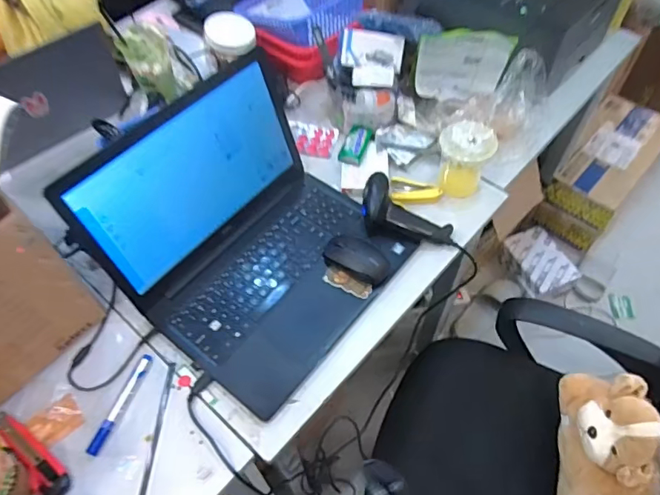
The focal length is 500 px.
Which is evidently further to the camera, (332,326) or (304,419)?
(332,326)

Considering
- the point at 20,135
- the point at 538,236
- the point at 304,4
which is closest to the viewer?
the point at 20,135

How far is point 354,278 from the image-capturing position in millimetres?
777

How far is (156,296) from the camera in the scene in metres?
0.769

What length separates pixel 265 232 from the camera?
2.731 feet

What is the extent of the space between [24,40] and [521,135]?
3.565 feet

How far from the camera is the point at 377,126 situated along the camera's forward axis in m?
0.941

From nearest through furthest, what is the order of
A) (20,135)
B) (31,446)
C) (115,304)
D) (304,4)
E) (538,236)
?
(31,446) < (115,304) < (20,135) < (304,4) < (538,236)

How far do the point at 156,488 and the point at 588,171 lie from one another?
1.444 m

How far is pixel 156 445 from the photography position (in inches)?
26.03

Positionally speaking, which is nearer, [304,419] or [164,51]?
[304,419]

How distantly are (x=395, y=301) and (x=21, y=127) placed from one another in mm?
722

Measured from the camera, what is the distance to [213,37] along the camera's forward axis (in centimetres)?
94.1

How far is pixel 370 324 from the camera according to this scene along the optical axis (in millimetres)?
752

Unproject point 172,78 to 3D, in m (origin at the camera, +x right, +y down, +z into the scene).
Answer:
(-0.313, -0.336, 1.000)

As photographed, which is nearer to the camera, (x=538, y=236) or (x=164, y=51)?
(x=164, y=51)

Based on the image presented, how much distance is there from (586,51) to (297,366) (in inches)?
35.35

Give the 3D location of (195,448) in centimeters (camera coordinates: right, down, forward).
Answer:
(-17.6, 26.3, 65.7)

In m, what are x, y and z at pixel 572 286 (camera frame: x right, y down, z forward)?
(0.750, 0.121, 1.557)

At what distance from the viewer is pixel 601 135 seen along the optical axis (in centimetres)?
157.0

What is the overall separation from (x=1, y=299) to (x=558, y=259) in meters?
1.454

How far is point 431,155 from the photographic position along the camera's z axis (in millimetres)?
927

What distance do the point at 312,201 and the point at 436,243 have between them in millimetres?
222
